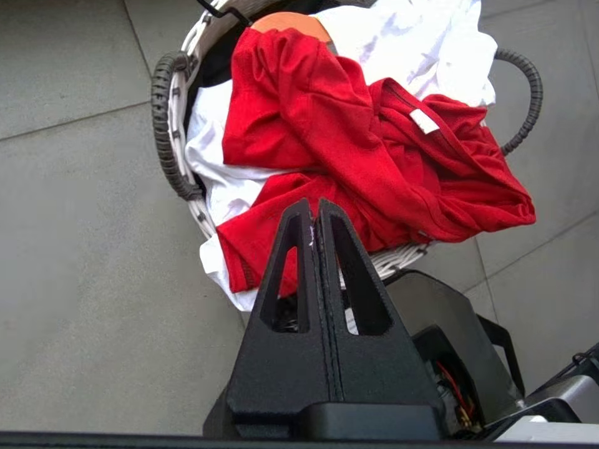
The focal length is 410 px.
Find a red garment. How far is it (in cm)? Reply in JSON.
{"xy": [424, 188], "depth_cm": 42.4}
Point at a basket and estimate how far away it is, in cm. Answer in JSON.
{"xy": [214, 28], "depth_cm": 39.6}
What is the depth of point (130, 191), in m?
0.68
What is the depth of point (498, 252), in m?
1.01
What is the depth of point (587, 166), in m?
1.15
